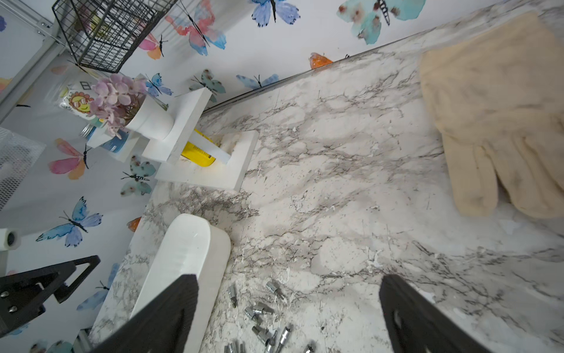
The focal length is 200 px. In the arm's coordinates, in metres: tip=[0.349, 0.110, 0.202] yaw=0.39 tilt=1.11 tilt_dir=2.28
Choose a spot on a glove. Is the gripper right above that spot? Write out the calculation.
Glove: at (492, 81)
Spot straight below the gripper: (372, 299)
Gap right in the image ≈ 0.194 m
Gap up in the image ≈ 0.217 m
Image right, in the arm's axes = (cos(yaw), sin(yaw)) = (cos(0.39), sin(0.39)) = (0.925, 0.380)
Image up, in the arm's axes = (-sin(yaw), cos(yaw)) = (-0.380, 0.925)
Move = gap right × image right + gap up × image up = 0.194 × (0.925, 0.380) + 0.217 × (-0.380, 0.925) = (0.097, 0.274) m
Goal = tip + move = (0.349, 0.110) + (0.097, 0.274) = (0.446, 0.384) m
Length of the move = √(0.097² + 0.274²) = 0.291 m
Lined up (within 0.02 m)? 0.291 ≥ 0.02, so no
